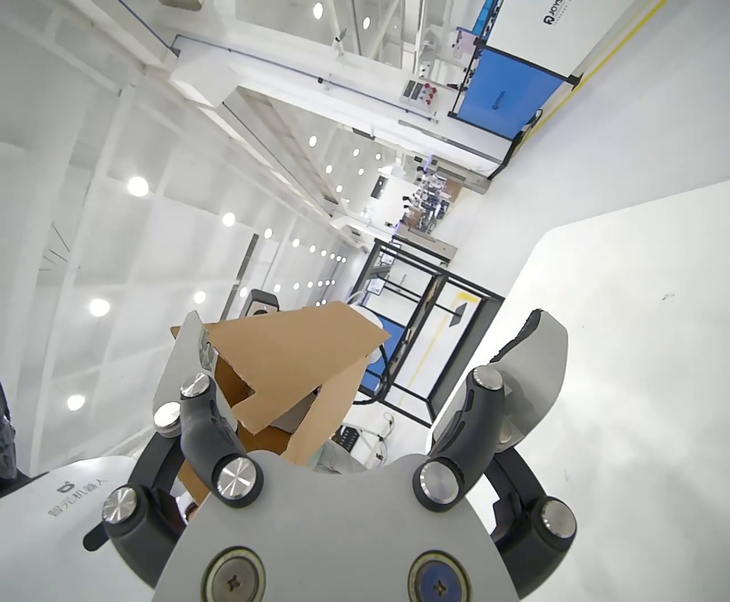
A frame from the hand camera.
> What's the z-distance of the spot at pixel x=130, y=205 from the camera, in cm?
321.3
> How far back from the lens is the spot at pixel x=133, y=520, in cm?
6.2
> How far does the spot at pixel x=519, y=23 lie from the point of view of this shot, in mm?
2137
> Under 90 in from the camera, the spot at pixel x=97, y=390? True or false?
false
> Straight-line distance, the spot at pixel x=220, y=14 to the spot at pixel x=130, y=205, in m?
2.433
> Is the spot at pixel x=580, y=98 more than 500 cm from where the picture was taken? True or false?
false
